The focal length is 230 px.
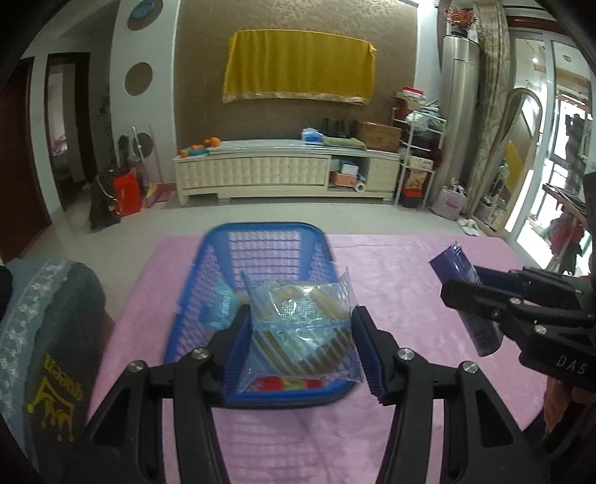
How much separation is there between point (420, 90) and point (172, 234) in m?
2.272

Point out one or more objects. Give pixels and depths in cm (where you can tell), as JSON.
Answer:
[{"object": "blue basket", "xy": [260, 242], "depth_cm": 35.7}, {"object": "clear striped snack packet", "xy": [304, 328]}, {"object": "light blue packet", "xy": [220, 303], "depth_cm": 27.9}]

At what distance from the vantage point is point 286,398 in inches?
5.80

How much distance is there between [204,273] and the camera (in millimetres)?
275

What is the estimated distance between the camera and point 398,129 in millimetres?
1464

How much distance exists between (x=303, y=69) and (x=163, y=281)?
1676 millimetres

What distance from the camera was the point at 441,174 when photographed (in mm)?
1578

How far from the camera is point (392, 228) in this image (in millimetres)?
1460

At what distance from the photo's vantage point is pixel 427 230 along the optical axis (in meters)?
1.483

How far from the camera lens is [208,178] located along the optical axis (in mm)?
1479

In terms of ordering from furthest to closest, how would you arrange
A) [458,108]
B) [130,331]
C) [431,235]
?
[458,108], [431,235], [130,331]

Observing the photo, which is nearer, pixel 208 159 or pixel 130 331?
pixel 130 331

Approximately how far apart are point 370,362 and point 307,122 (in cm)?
187.6

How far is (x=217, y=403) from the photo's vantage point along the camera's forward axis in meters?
0.062

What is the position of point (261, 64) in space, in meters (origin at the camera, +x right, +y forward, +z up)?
(-0.291, 1.232, 1.327)

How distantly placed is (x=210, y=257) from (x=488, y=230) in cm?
215.6

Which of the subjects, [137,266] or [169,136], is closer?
[137,266]

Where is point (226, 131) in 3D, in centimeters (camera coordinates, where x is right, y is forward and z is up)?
(-60.3, 159.4, 94.8)
